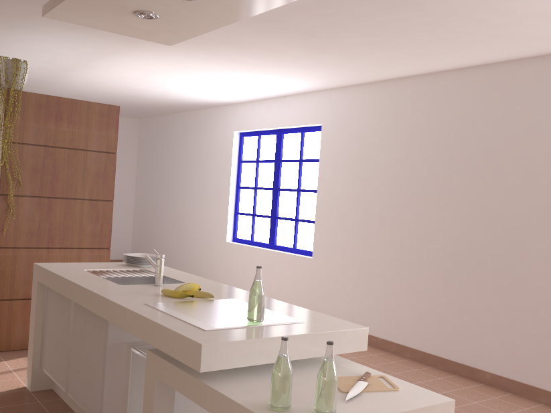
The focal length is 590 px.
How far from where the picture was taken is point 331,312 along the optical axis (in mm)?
6051

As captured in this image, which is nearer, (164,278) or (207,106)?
(164,278)

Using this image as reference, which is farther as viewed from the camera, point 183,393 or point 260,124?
point 260,124

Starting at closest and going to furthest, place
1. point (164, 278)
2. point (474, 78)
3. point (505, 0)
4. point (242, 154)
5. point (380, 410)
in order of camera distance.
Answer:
point (380, 410), point (505, 0), point (164, 278), point (474, 78), point (242, 154)

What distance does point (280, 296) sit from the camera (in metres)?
6.73

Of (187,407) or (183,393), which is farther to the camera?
(187,407)

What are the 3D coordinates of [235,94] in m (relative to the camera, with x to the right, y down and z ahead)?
(-0.46, -1.31, 6.96)

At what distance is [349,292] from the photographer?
5.86 meters

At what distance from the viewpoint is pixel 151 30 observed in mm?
3869

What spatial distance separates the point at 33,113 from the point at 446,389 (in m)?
3.75

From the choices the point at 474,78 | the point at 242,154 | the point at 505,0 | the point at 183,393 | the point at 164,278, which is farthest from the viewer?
the point at 242,154

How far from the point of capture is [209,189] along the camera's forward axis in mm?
8110

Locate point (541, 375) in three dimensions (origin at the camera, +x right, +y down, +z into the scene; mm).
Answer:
(1902, 1210, 4279)

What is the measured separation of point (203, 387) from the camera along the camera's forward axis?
2117mm

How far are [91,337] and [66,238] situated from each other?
1919 millimetres

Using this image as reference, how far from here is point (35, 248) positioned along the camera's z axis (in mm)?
4625

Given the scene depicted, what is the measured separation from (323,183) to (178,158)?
330 centimetres

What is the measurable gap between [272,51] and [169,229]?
480 centimetres

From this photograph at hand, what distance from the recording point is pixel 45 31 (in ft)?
15.1

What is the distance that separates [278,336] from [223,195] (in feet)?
18.5

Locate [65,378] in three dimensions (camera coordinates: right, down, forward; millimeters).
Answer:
(-1182, 967, 3313)

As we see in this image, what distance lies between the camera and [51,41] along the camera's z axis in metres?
4.92

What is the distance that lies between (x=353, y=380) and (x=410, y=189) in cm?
329
